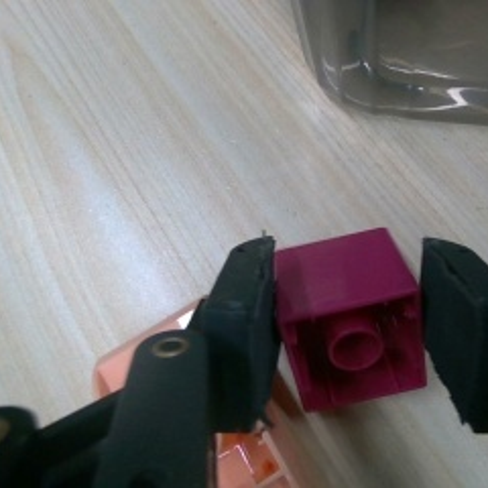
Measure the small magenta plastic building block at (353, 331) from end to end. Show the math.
True span ≈ 3.5 cm
Edge pixels: (333, 238), (368, 399)
Span in pixels = √((368 − 333)² + (399 − 238)²) = 165 px
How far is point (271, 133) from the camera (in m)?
0.144
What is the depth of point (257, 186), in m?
0.139
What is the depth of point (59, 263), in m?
0.137
